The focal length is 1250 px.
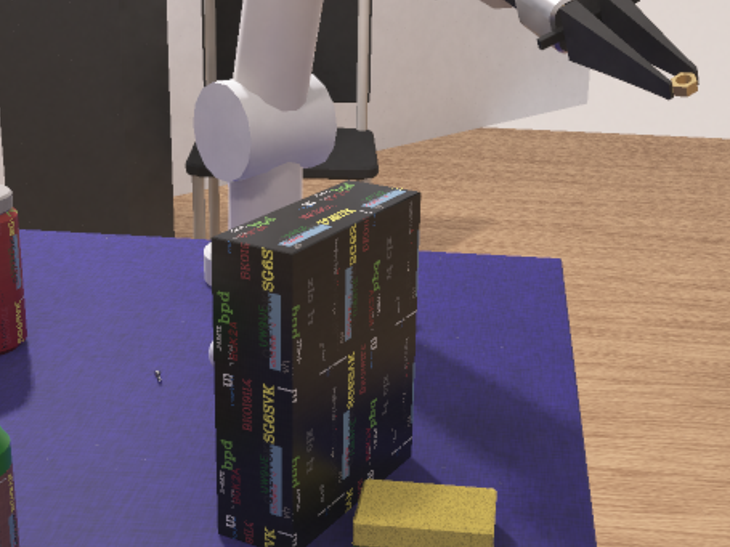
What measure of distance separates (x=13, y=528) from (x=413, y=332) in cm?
29.9

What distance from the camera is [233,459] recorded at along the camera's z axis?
78.0 cm

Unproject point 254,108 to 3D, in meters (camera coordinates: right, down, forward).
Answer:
(-0.102, -0.153, 1.165)

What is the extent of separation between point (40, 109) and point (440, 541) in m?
1.736

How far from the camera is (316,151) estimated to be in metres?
1.222

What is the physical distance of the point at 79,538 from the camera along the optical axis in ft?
2.618

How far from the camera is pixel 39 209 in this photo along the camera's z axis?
237.8 cm

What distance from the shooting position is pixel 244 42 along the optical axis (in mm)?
1162

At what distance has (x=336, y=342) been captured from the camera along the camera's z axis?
0.777 meters

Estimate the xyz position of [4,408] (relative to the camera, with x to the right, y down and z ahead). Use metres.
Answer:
(-0.281, 0.105, 0.978)

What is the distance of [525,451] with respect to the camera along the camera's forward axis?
0.923 metres

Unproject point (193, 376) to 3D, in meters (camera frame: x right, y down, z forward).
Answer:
(-0.143, 0.086, 1.043)

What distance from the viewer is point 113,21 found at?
224.8 cm

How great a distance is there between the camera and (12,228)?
1.055 meters
